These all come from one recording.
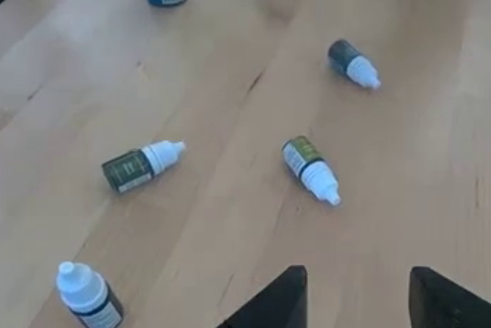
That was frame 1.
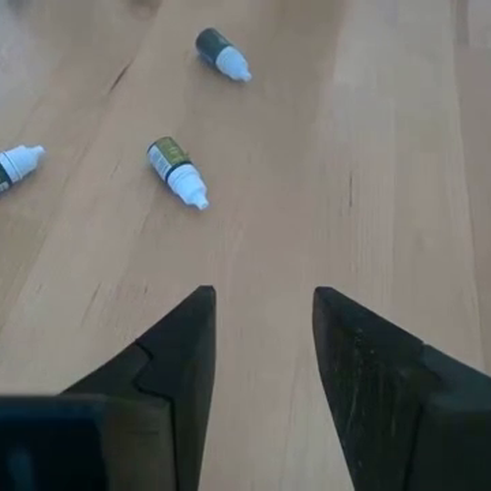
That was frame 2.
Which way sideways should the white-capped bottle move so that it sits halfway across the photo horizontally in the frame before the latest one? right
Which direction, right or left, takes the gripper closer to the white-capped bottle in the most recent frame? left
